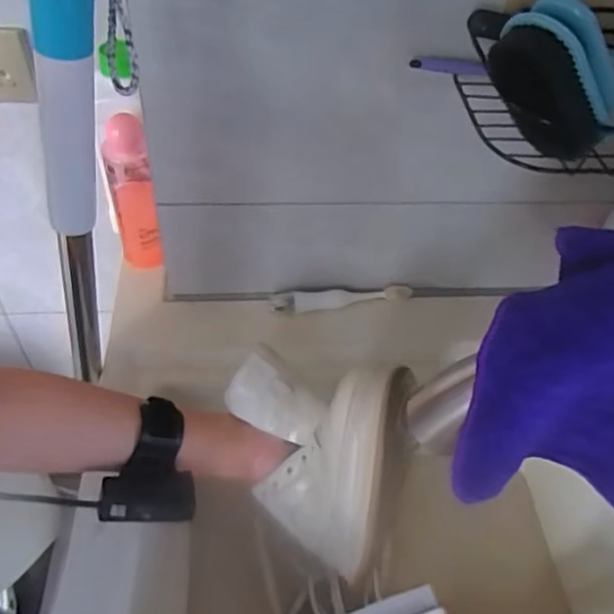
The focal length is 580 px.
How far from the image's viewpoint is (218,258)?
64.1cm

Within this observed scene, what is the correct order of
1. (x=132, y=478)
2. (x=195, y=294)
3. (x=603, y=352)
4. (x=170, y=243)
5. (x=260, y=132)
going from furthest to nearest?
(x=195, y=294)
(x=170, y=243)
(x=260, y=132)
(x=132, y=478)
(x=603, y=352)

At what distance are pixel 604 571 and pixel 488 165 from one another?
430 millimetres

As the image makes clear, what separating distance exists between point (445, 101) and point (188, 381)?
0.393 meters

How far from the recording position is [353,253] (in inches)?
25.89

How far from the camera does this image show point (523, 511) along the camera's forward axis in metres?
0.707

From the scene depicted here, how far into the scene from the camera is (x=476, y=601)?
2.172 ft

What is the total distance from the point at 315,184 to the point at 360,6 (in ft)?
0.586

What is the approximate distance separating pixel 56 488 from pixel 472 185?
1293 millimetres

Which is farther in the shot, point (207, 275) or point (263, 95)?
point (207, 275)

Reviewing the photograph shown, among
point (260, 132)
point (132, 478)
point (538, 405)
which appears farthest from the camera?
point (260, 132)

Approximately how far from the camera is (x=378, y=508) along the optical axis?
49.4 cm

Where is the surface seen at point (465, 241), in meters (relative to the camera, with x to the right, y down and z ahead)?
(0.178, -0.076, 0.653)

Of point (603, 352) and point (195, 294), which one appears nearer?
point (603, 352)

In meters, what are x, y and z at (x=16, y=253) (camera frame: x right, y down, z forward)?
(-0.439, -0.085, 0.878)

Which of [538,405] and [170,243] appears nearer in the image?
[538,405]

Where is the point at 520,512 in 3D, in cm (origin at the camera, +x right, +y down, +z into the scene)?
(25.0, 23.8, 70.8)

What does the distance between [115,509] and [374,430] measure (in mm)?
204

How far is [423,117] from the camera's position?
51.3 cm

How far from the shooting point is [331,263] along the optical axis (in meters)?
0.665

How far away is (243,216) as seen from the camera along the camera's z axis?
599 millimetres

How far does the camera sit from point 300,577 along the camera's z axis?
2.295ft

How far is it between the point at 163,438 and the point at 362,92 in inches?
13.30
